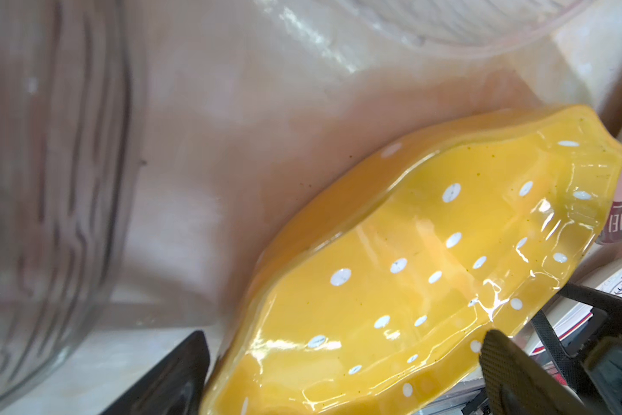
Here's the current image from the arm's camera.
how much to move the arm left or right and up or down so it lines up with the yellow dotted plate located at <428, 253>
=> 3.5 centimeters right, 0.8 centimeters up
Advance the TCP 2 centimeters along its approach direction: would it remain short of the yellow dotted plate located at <428, 253>? True or false?
=> true
